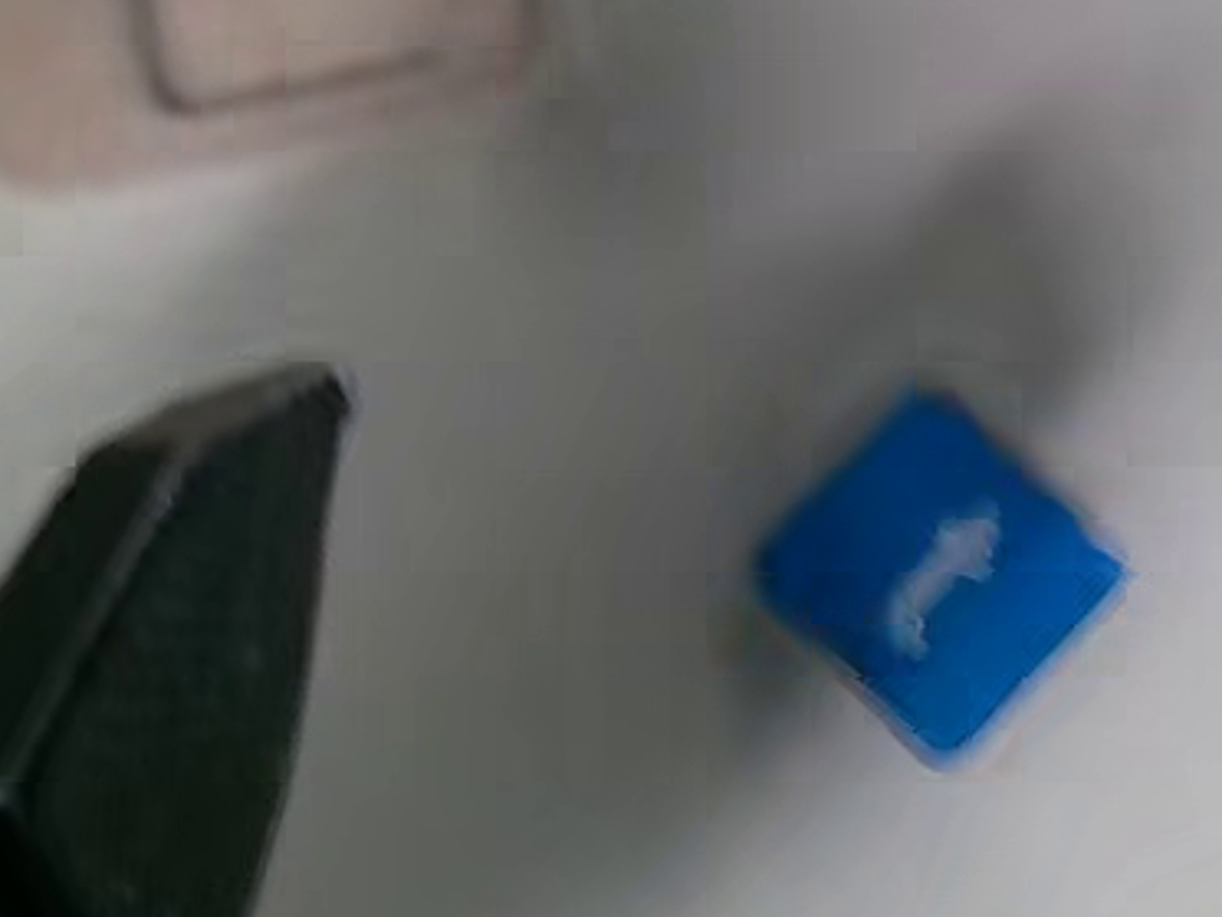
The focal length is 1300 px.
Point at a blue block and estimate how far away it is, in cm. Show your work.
Location: (927, 563)
Edge pixels: (832, 475), (1035, 671)
Size in the image = sqrt((1035 - 832)**2 + (671 - 475)**2) = 282 px
Physical size ~ 3.2 cm
Depth = focal length * physical size / size in the image = 1300 * 3.2 / 282 = 14.8 cm
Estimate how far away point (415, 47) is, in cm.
17.0
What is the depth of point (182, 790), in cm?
6.9
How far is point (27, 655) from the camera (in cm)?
6.0
